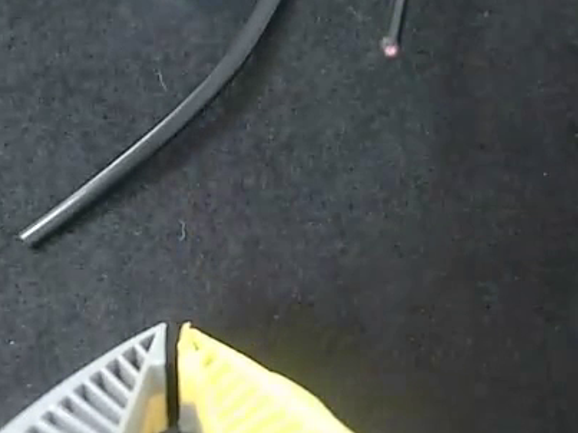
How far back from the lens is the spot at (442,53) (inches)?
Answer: 6.4 in
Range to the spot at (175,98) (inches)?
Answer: 6.2 in
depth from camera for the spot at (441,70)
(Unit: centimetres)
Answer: 16.3 cm
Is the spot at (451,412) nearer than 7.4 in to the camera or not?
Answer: yep
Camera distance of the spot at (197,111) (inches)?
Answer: 6.2 in
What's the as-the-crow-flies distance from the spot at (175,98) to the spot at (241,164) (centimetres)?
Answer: 2.3 cm
